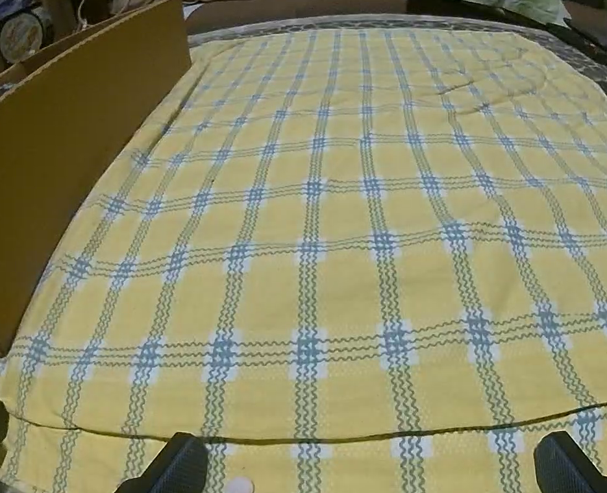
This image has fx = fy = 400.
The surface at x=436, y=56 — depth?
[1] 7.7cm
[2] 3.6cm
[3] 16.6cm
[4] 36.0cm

4

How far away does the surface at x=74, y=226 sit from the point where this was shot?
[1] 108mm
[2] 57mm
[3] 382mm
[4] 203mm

4

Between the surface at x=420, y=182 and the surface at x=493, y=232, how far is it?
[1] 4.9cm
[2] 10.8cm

1

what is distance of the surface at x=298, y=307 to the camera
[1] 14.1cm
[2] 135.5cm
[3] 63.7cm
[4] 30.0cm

1

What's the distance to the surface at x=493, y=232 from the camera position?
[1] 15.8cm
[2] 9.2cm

1

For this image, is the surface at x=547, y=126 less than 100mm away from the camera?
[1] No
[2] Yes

1

